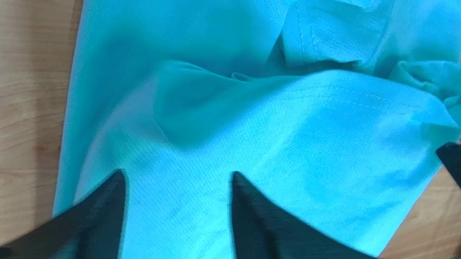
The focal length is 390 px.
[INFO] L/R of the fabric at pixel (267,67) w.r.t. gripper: Right
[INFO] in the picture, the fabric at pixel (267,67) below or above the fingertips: Above
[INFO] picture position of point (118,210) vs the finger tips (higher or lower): Lower
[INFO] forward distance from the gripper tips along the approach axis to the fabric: 7.6 cm
